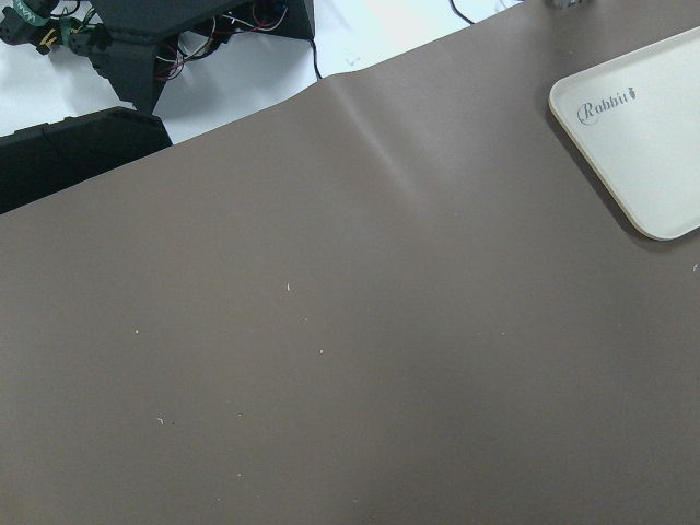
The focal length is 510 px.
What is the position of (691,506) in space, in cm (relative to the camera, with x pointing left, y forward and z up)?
(-30.2, 44.7, -21.4)

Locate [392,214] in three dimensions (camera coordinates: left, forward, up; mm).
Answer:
(-44, 534, 53)

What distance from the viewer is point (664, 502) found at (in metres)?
0.447

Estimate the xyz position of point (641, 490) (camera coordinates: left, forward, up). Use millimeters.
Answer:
(-258, 450, -200)

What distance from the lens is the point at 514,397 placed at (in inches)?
18.64

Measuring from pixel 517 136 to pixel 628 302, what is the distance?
215 millimetres

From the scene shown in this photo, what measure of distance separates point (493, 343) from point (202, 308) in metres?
0.282

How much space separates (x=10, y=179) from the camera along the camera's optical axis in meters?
0.526

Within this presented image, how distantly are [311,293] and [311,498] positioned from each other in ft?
0.601

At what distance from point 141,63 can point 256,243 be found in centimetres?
26.0

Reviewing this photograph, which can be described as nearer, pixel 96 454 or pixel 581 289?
pixel 96 454

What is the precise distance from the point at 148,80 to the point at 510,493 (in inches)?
23.15

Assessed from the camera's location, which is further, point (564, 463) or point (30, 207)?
point (30, 207)

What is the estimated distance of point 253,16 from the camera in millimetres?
703

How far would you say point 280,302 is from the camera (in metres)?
0.495

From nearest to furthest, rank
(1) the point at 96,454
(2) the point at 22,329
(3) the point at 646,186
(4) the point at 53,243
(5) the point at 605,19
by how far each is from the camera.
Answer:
(1) the point at 96,454
(2) the point at 22,329
(4) the point at 53,243
(3) the point at 646,186
(5) the point at 605,19

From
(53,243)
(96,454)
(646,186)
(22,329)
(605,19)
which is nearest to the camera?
(96,454)

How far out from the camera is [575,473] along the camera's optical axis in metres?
0.453

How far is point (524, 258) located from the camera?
0.524 m

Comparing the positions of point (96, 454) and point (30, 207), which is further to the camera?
point (30, 207)

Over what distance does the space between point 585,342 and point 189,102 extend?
574 millimetres

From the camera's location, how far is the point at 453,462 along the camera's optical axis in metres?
0.451

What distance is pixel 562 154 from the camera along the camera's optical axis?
57.1cm
